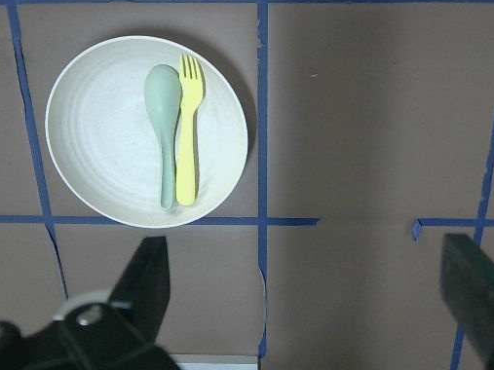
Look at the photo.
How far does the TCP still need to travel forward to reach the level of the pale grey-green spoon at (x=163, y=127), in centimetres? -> About 28.9 centimetres along the axis.
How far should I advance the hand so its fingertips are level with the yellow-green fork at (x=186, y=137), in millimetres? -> Something like 295 millimetres.
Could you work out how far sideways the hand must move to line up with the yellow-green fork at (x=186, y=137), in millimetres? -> From here, 103 millimetres left.
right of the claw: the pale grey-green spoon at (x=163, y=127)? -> No
